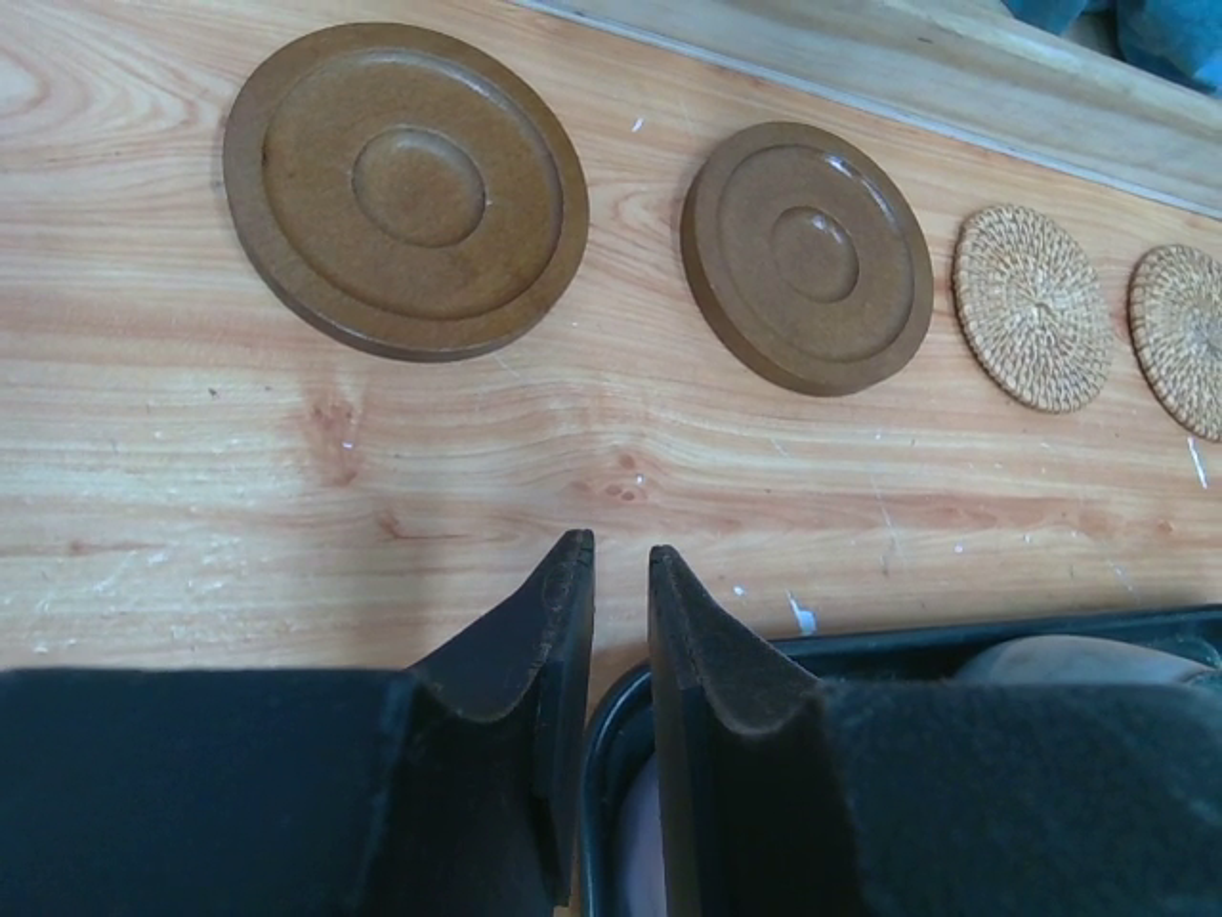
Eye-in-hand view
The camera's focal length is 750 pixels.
### I'm trying to tell which is farther from the camera, the tan woven coaster near (1028, 297) or the dark brown coaster near (405, 182).
Between the tan woven coaster near (1028, 297) and the dark brown coaster near (405, 182), the more distant from the lens is the tan woven coaster.

### Any idea how wide the dark brown coaster near (405, 182) is (mm)? A rough figure will do.
Measured across, the dark brown coaster near (405, 182) comes to 107 millimetres.

